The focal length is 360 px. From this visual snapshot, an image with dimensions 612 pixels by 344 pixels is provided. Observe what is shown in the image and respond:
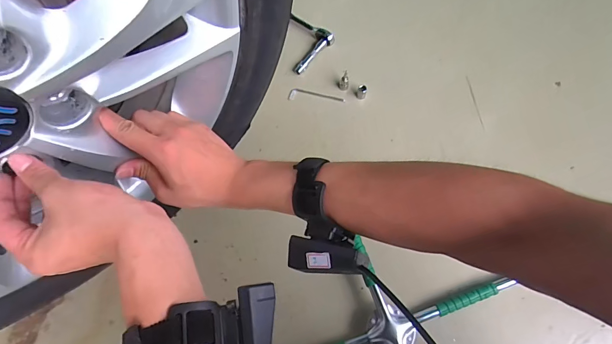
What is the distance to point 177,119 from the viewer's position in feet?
1.228

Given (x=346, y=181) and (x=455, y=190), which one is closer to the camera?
(x=455, y=190)

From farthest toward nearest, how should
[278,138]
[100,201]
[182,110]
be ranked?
[278,138] > [182,110] > [100,201]

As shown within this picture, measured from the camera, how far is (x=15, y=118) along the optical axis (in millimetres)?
256

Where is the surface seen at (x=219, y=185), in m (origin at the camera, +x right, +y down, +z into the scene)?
(-0.084, 0.013, 0.350)

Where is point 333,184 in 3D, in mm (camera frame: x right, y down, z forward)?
(24, 11, 304)

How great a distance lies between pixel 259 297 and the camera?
277mm

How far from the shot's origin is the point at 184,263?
0.263 meters

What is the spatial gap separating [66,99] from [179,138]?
95 millimetres

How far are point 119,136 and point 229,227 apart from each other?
11.82 inches

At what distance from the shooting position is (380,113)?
0.678m

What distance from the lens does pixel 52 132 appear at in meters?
0.285

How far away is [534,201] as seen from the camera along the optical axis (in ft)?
0.765

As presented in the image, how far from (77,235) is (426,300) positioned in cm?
48.1

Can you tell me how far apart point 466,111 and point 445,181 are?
45.0 centimetres

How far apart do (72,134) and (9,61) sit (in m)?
0.076

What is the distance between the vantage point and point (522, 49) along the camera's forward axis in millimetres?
876

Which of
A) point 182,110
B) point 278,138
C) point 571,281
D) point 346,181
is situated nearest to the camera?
point 571,281

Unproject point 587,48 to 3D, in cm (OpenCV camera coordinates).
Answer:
(56.6, -24.8, 72.0)

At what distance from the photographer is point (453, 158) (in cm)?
65.9

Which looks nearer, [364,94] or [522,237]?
[522,237]

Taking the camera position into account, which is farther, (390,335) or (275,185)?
(390,335)

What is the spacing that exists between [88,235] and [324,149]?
1.571 ft
